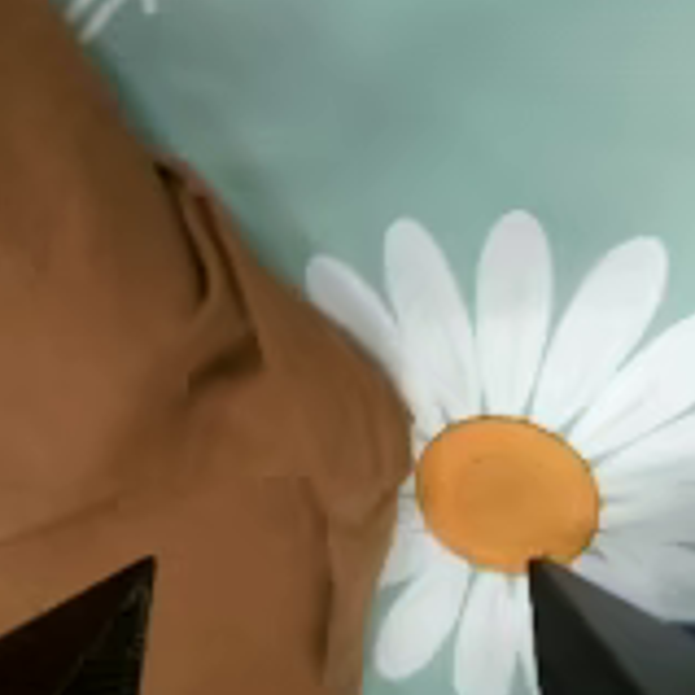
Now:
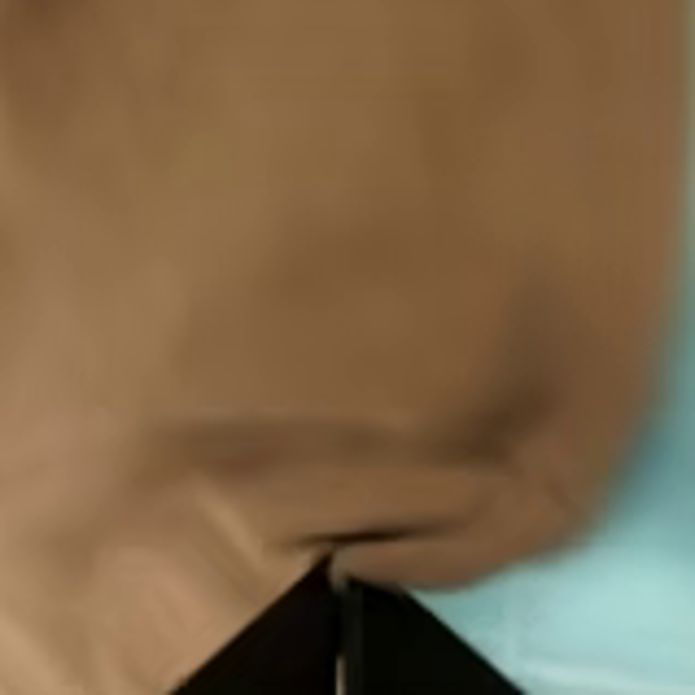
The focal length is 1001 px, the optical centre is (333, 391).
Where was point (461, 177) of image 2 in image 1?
out of view
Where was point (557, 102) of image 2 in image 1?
[20, 191]
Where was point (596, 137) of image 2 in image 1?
[46, 207]
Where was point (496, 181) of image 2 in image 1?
[7, 240]
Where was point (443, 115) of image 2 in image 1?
out of view
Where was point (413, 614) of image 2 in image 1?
on the gripper
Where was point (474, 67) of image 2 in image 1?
out of view
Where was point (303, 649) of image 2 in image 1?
on the gripper
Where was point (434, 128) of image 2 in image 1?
out of view
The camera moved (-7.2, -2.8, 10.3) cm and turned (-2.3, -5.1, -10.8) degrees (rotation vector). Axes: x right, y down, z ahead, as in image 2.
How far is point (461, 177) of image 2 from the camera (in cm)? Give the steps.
Match in image 1: out of view, so can't triangulate
Depth by eye ~ 14.5 cm
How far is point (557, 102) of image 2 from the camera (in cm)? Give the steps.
Match in image 1: (20, 191)
Lens distortion: small
Corrected for the turn = (20, 191) rotated by (2.3, 5.1, 10.8) degrees = (158, 107)
Disparity in x = 158 - 557 = -399 px
Pixels from centre = 158 - 333 = -175 px
Depth = (focal length * move right - pixels from centre * move ahead) / disparity = (1001 * (-7.2) - (-175) * 10.3) / (-399) = (-7207.2 - (-1802.5)) / (-399) = -5404.7 / (-399) = 13.5 cm
